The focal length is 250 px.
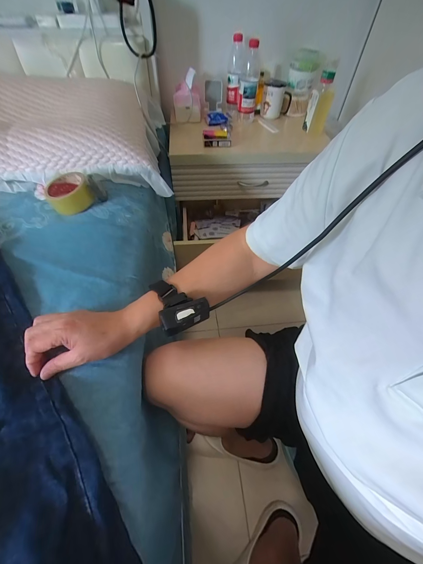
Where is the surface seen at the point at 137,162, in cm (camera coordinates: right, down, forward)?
(-17.0, -27.6, 58.2)

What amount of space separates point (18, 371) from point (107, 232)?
0.288m

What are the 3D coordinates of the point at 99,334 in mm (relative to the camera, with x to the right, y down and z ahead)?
(-147, 69, 330)

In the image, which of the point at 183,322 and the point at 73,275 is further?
the point at 73,275

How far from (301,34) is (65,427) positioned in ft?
4.582

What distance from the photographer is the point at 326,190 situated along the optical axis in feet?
0.807

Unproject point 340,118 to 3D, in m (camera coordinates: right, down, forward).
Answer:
(0.544, -0.688, 1.062)

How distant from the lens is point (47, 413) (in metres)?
0.299

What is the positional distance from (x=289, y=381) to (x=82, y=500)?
0.317 metres

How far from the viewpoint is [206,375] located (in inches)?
15.36

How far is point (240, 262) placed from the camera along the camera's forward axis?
380mm

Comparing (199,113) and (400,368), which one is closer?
(400,368)

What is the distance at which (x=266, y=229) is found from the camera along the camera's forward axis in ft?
1.092

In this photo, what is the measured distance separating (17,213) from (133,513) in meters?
0.589

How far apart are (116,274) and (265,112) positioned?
0.870 metres

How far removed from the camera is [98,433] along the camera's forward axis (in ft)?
1.009

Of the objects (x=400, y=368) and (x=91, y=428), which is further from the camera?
(x=91, y=428)

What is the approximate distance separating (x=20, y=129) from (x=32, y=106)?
109mm

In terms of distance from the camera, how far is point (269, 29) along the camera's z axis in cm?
85.5

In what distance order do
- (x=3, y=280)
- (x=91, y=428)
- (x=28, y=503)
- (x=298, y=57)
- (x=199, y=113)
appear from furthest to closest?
1. (x=298, y=57)
2. (x=199, y=113)
3. (x=3, y=280)
4. (x=91, y=428)
5. (x=28, y=503)

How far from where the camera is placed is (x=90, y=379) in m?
0.344

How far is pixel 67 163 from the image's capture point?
0.587 metres

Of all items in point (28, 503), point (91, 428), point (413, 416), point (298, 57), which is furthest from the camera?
point (298, 57)
